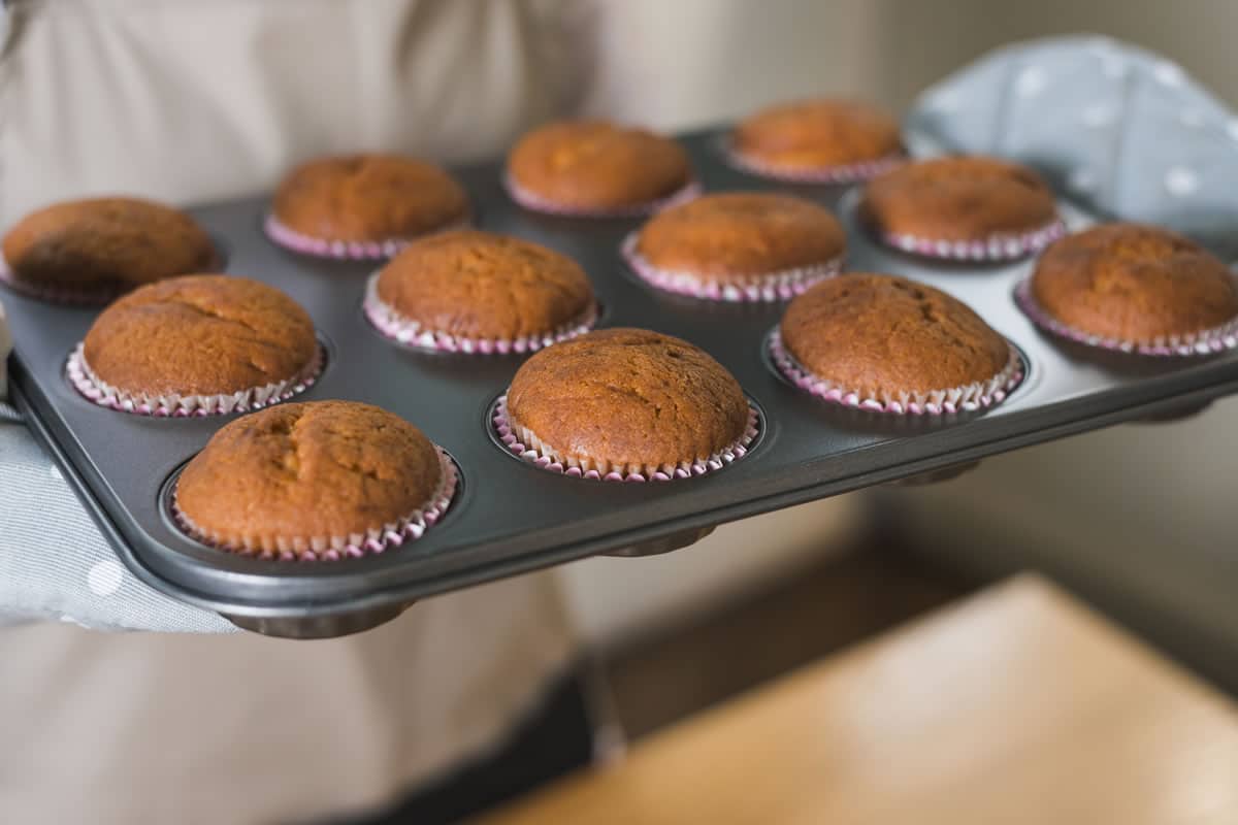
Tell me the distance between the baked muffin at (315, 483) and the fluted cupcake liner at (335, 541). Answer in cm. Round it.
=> 2 cm
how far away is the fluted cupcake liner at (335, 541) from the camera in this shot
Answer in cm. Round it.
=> 50 cm
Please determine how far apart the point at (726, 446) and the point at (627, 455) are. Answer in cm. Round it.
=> 3 cm
